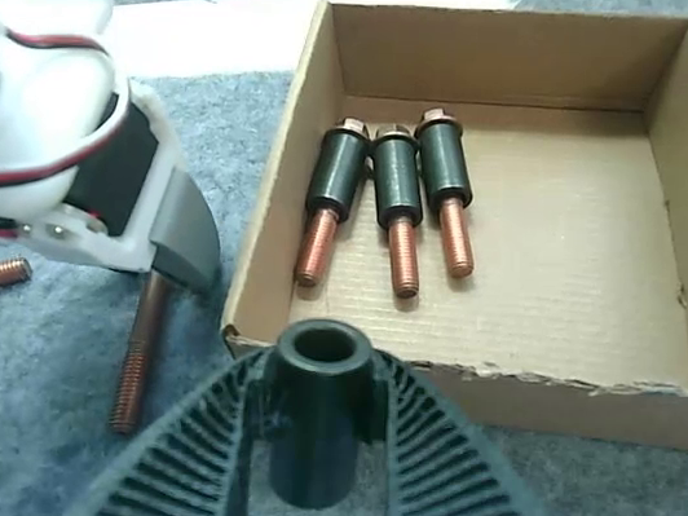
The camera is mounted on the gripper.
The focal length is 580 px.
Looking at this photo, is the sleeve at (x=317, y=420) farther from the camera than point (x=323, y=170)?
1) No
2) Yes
1
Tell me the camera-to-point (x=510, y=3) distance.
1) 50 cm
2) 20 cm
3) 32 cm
3
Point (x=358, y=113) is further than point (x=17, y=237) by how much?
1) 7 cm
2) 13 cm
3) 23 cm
2
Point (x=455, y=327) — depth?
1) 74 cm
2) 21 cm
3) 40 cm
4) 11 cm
2
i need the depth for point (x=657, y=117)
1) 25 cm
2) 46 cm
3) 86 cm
1
